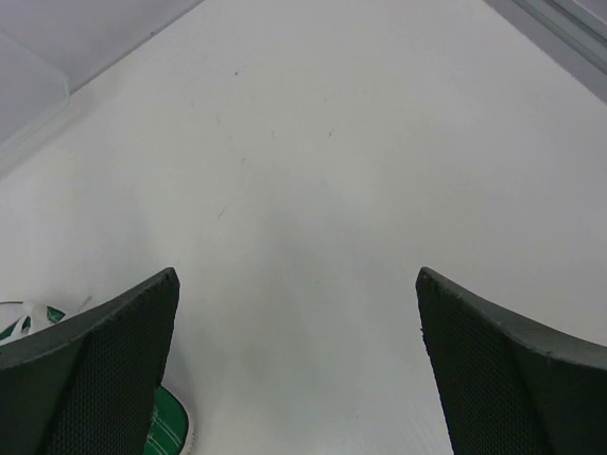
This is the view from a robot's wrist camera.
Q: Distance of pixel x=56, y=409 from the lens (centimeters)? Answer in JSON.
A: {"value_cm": 7.6}
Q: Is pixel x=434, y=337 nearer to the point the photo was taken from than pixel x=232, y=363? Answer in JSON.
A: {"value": true}
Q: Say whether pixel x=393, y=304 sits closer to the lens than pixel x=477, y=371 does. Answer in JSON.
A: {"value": false}
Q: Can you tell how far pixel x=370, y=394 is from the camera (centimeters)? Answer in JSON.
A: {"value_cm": 30.6}
